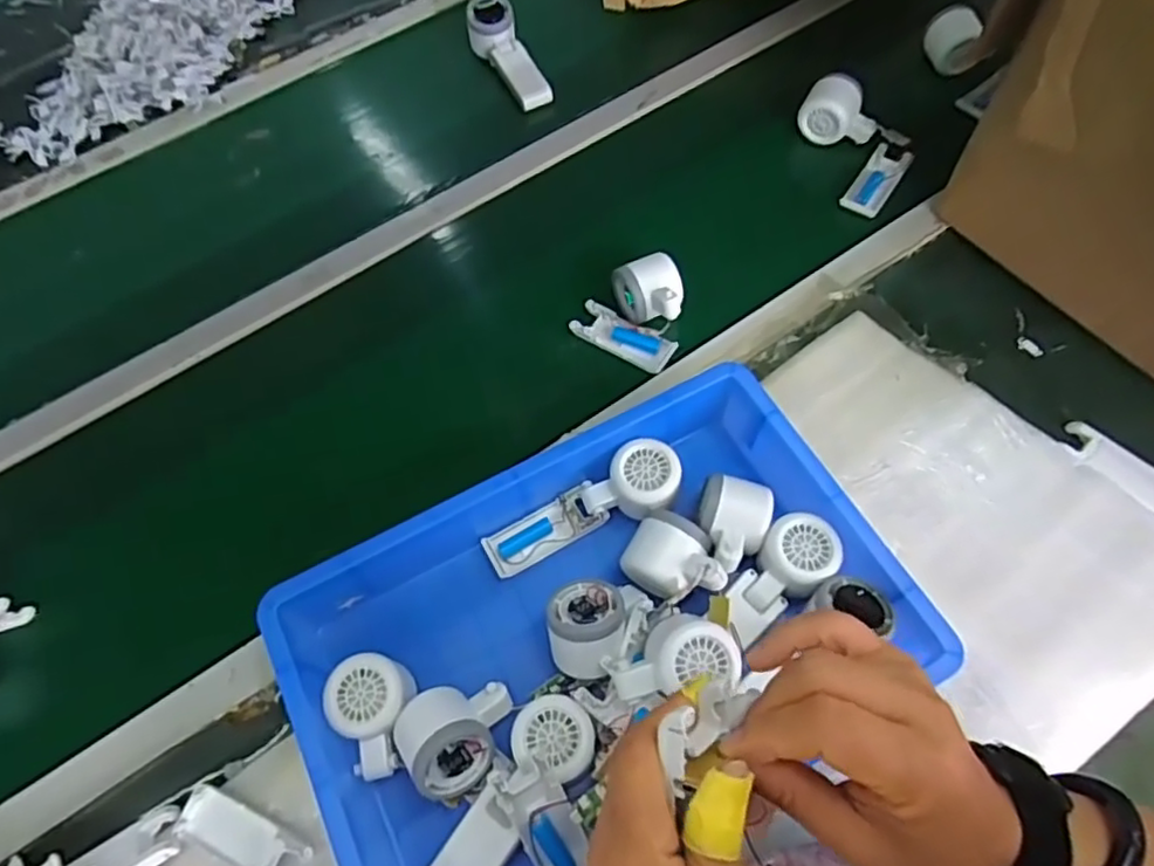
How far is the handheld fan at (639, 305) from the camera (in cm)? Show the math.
Endpoints: (671, 258), (596, 347)
Physical size ≈ 11.6 cm
Size in the image = √((671 - 596)² + (347 - 258)²) = 116 px
Focal length ≈ 710 px
Distance = focal length × physical size / size in the image = 710 × 11.6 / 116 = 71.0 cm
